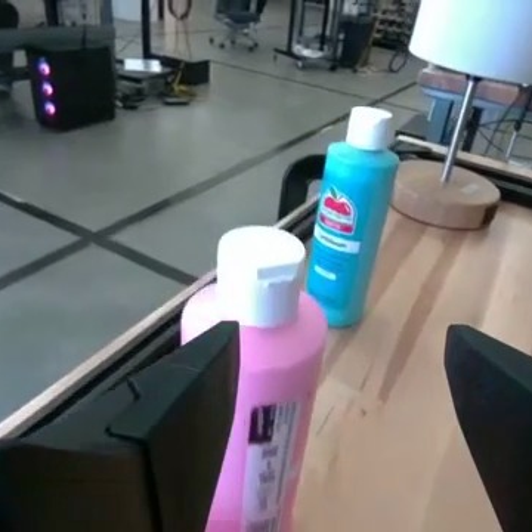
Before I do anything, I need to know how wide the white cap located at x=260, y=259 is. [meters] Best guess: 0.025 meters.
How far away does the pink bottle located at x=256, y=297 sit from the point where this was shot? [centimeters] The depth is 14.4 centimeters.
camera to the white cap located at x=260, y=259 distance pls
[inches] Roughly 5.6 inches.
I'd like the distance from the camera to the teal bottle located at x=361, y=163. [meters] It's 0.310 meters away.
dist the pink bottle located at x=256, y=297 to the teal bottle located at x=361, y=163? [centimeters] My estimate is 18.9 centimeters.
